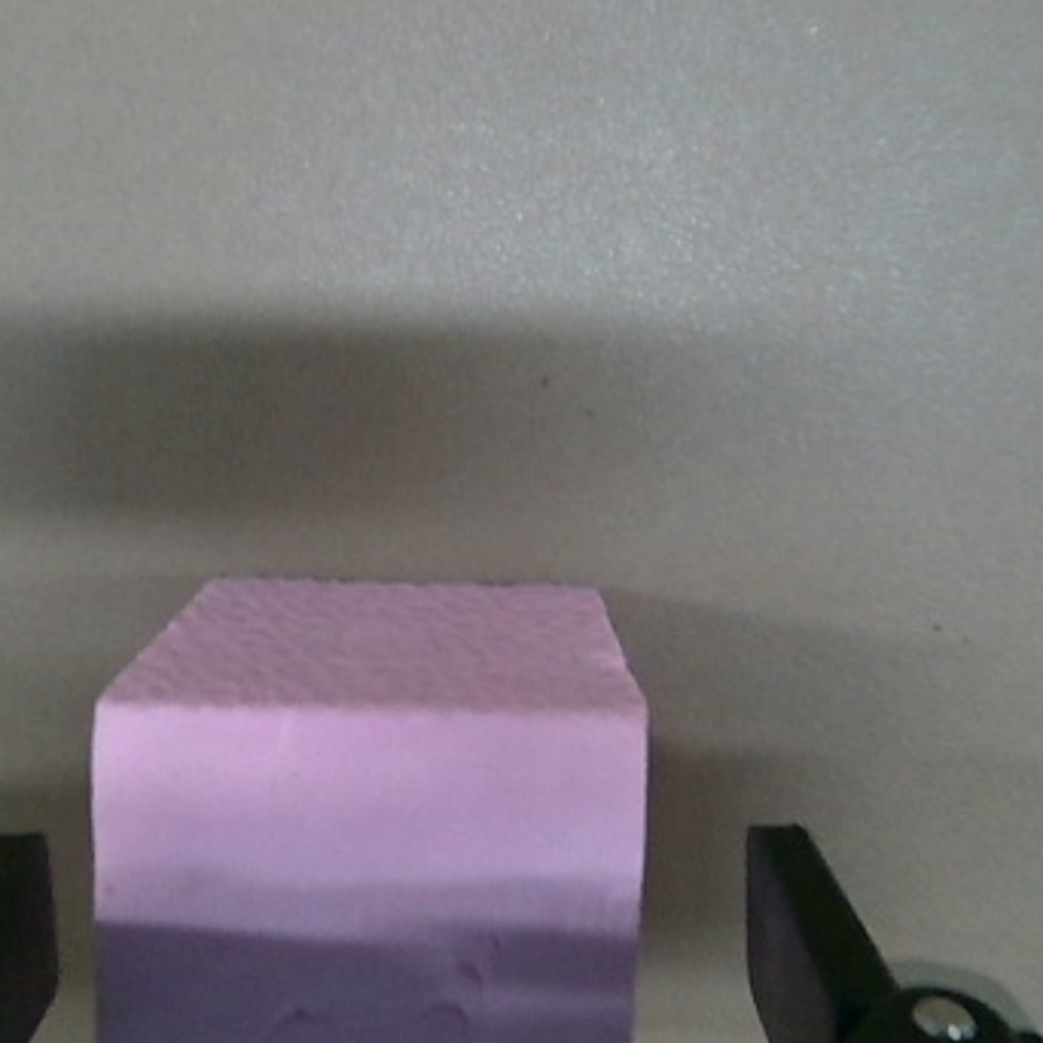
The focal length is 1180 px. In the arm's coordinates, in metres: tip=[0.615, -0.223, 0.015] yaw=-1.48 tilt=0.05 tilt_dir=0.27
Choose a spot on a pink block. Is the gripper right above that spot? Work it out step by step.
Pink block: at (373, 873)
Going straight down, the gripper lands at: (402, 849)
Gap right in the picture ≈ -0.001 m
Gap up in the picture ≈ 0.013 m (measured parallel to the ground, though from here the point appears below the landing spot)
Picture right, in the arm's axes = (cos(yaw), sin(yaw)) = (cos(-1.48), sin(-1.48)) = (0.091, -0.996)
Picture up, in the arm's axes = (-sin(yaw), cos(yaw)) = (0.996, 0.091)
Move = gap right × picture right + gap up × picture up = -0.001 × (0.091, -0.996) + 0.013 × (0.996, 0.091) = (0.013, 0.002) m
Goal = tip + move = (0.615, -0.223) + (0.013, 0.002) = (0.628, -0.221) m
Length of the move = √(0.013² + 0.002²) = 0.013 m
Lined up (within 0.02 m)? 0.013 < 0.02, so yes
